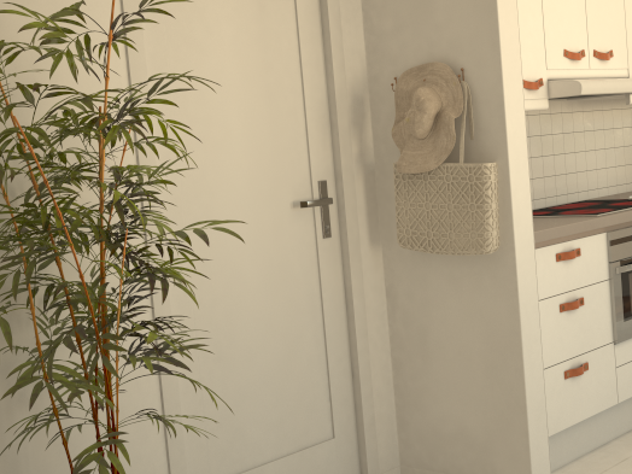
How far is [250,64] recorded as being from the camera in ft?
12.0

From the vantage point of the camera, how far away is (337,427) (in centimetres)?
394

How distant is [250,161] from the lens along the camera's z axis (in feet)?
12.0

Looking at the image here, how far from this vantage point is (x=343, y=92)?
12.8 ft

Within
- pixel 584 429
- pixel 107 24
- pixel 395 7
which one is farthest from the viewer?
pixel 584 429

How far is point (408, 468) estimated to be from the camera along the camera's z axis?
411cm

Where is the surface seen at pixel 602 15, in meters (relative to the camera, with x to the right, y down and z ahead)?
(1.25, -0.97, 4.61)

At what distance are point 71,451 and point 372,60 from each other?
70.7 inches

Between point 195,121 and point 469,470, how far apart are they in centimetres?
161

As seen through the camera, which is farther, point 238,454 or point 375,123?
point 375,123

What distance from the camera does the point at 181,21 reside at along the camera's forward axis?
3.44 metres

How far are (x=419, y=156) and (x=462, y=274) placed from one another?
452 millimetres

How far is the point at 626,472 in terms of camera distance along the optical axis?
393 cm

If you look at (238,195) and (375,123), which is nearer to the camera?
(238,195)

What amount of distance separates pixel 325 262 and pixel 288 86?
0.65 meters

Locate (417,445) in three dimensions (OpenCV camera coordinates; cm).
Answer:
(39, 79, 406)

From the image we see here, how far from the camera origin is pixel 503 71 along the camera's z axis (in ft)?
11.8

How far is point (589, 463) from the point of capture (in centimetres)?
407

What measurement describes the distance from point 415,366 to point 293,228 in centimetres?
73

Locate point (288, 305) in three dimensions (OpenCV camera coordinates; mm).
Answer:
(-94, 242, 3776)

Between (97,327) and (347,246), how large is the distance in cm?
147

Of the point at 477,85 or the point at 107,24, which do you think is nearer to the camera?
the point at 107,24

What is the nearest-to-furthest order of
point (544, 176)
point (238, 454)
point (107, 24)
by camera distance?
point (107, 24)
point (238, 454)
point (544, 176)
